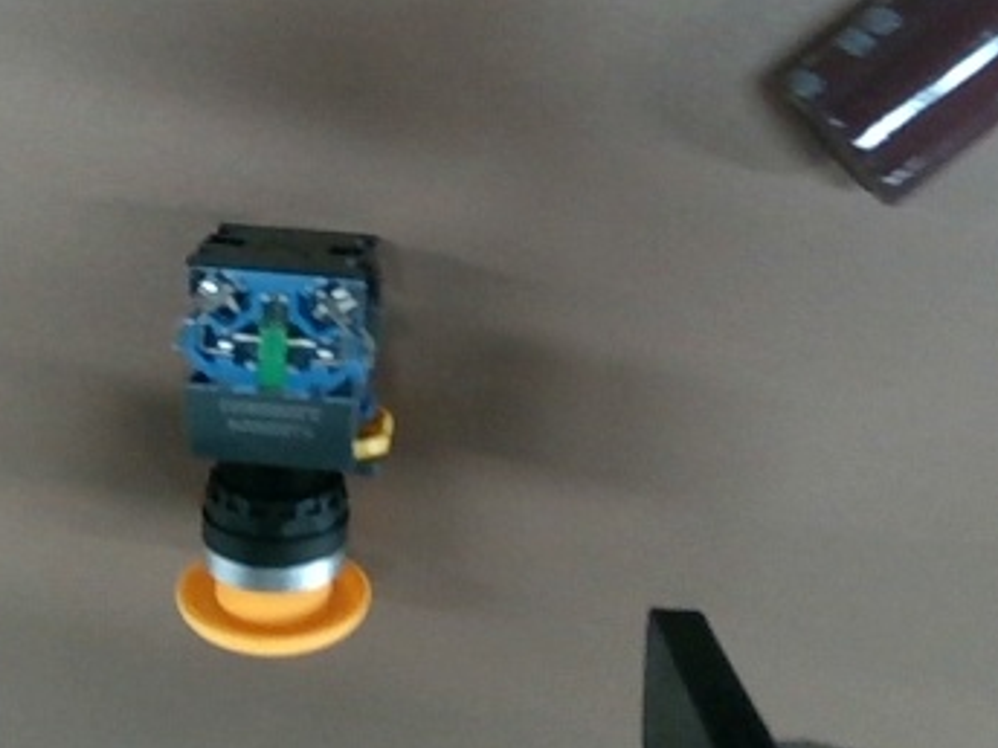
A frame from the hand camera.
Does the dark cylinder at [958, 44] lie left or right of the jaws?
right
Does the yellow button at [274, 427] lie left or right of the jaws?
left
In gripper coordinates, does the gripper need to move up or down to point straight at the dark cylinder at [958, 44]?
up
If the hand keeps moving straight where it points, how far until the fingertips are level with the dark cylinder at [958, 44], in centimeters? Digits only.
3.0
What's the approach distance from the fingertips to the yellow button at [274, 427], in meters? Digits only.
0.047
